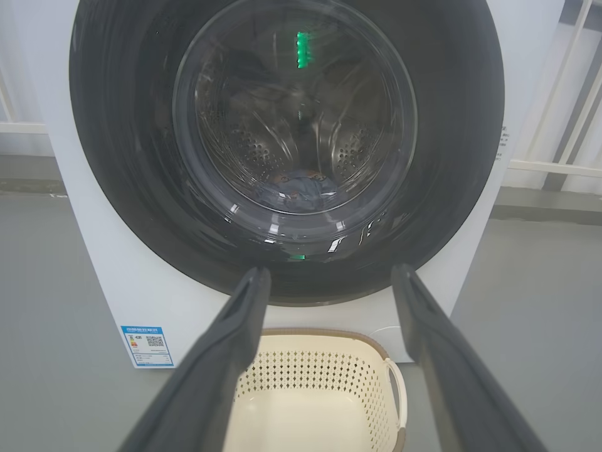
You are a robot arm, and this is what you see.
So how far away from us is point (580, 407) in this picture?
Roughly 51.6 centimetres.
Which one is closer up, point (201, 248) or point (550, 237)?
Point (201, 248) sits closer.
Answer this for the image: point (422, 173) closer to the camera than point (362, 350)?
yes
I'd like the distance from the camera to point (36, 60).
Estimated at 34.5 centimetres.
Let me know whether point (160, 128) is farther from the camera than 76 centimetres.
no
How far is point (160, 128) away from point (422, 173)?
~32.5 centimetres
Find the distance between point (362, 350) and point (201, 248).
approx 31.3 centimetres
